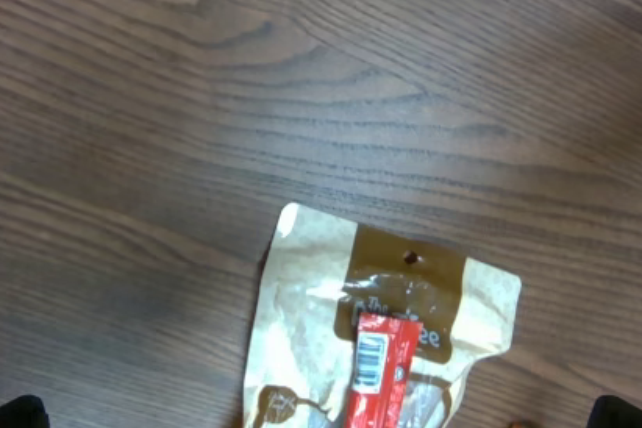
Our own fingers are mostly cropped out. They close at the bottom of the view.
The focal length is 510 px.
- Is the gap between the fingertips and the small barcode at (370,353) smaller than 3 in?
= no
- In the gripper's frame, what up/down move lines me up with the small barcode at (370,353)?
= down by 3.7 in
